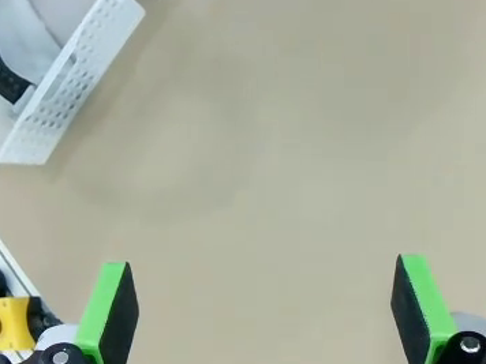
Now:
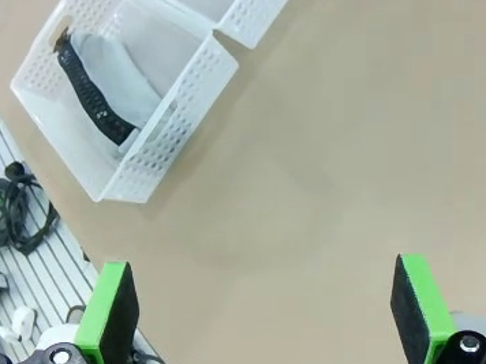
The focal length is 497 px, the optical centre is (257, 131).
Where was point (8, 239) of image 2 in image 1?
out of view
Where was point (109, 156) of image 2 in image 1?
[4, 114]
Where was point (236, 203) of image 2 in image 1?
[141, 166]
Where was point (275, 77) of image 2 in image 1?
[183, 26]
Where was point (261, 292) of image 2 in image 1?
[169, 263]
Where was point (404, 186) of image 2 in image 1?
[323, 153]
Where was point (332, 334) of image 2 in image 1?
[246, 309]
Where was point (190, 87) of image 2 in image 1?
[90, 39]
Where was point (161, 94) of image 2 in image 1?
[61, 45]
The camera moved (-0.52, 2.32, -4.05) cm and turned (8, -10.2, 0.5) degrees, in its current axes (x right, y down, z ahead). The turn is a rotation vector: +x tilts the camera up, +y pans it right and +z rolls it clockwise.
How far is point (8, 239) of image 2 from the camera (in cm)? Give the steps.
Match in image 1: out of view, so can't triangulate
Depth by eye ≈ 85.7 cm
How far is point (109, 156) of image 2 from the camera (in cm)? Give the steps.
Match in image 1: (4, 114)
Lens distortion: too large to triangulate
Depth by eye ≈ 60.3 cm
